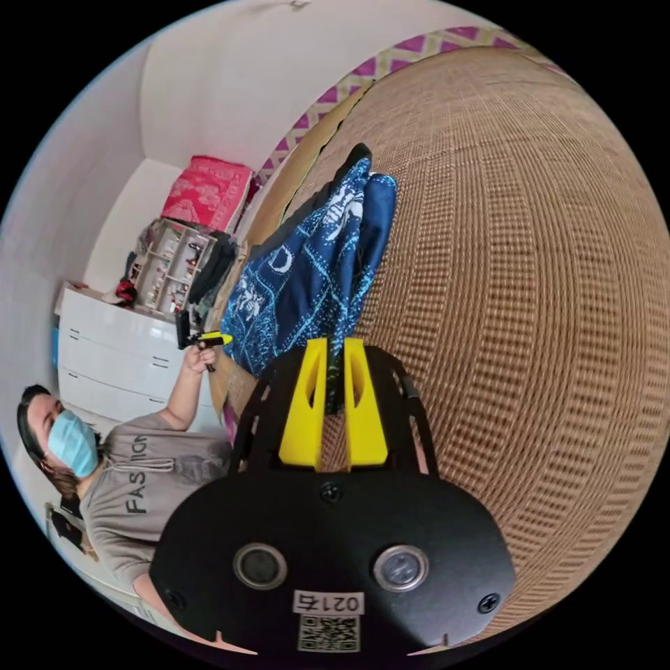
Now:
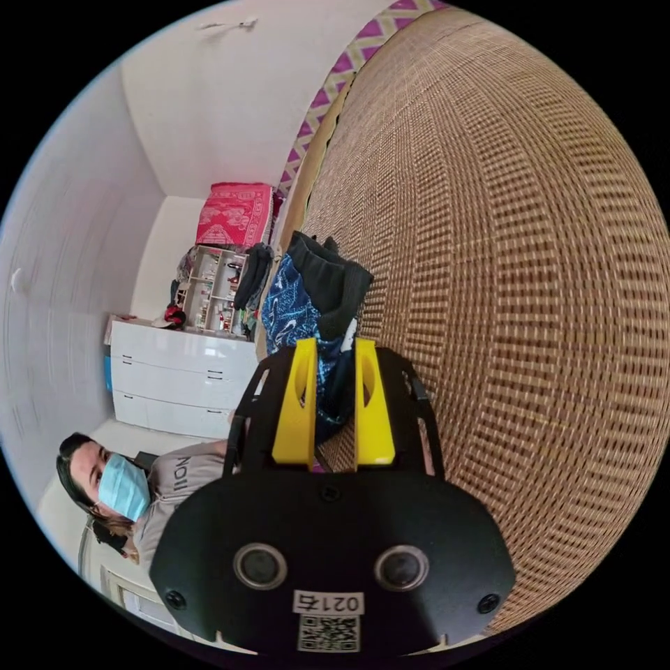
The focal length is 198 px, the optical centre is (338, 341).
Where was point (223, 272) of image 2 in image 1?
[183, 251]
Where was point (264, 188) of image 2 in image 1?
[244, 171]
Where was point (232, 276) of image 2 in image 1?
[191, 257]
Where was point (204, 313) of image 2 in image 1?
[156, 293]
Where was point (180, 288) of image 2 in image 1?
[136, 262]
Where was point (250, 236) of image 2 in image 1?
[217, 219]
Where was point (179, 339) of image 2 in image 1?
[128, 318]
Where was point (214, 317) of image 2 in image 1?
[166, 299]
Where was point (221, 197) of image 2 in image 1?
[198, 171]
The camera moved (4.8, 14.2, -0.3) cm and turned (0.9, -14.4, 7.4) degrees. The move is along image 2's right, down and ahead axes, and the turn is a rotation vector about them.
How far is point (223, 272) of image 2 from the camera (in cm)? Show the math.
Match in image 1: (183, 251)
Lens distortion: too large to triangulate
Depth by eye ~ 458.3 cm
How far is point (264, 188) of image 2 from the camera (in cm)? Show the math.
Match in image 1: (244, 171)
Lens distortion: too large to triangulate
Depth by eye ~ 380.3 cm
